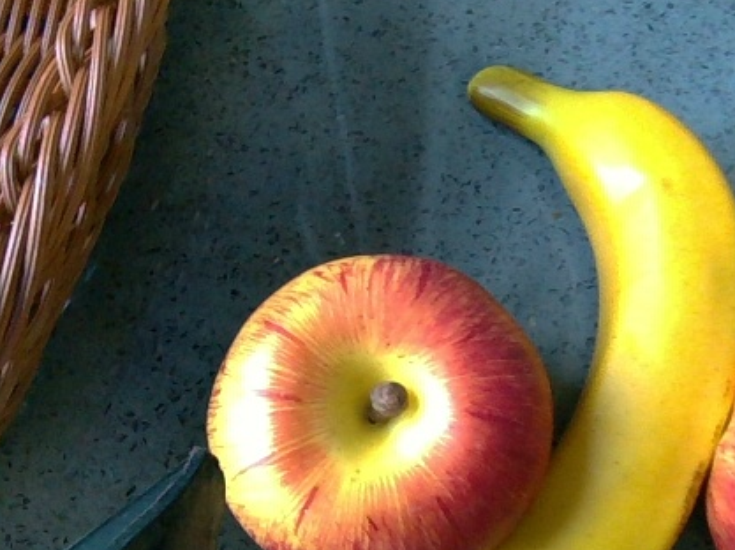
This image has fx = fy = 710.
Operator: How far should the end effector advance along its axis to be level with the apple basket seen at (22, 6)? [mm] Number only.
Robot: 151
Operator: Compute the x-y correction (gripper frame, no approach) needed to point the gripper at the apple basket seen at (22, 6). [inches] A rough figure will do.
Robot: left by 5 / up by 2
